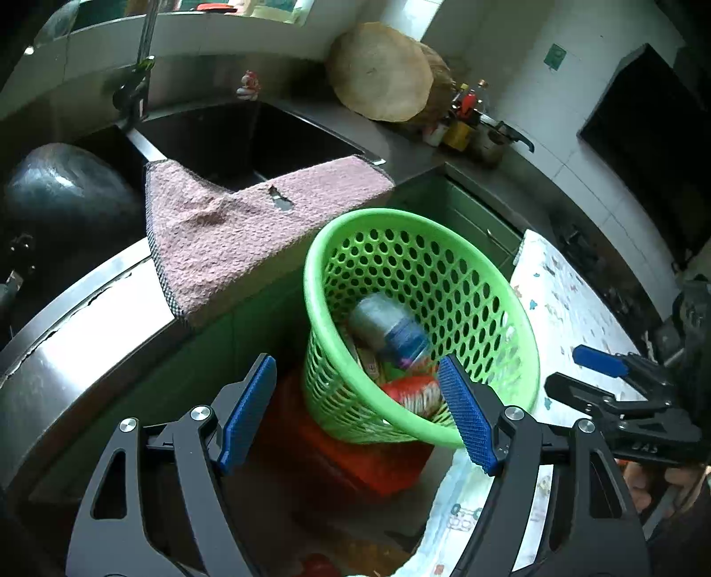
Using depth, how far is the spot at pixel x=258, y=326 from the spot at pixel x=313, y=405? A rough figure will do. Answer: About 0.12 m.
The spot at pixel x=313, y=405 or the spot at pixel x=244, y=289: which one is farther away from the camera? Answer: The more distant is the spot at pixel x=313, y=405.
Depth of the spot at pixel x=258, y=326 from the viewer? A rough figure will do. Answer: About 0.31 m.
Let me know the depth of the spot at pixel x=413, y=377. A rough figure will do. Answer: Roughly 0.34 m from the viewpoint.
Estimate the distance between the camera and the spot at pixel x=218, y=195. A rough figure will do. Answer: The camera is 0.25 m from the spot at pixel x=218, y=195.
I'd like the distance from the camera to the spot at pixel x=394, y=116. A rough figure will do. Answer: Maybe 0.64 m.
Are the camera and the spot at pixel x=349, y=468 separated by more than 0.6 m? (Y/N) Answer: N
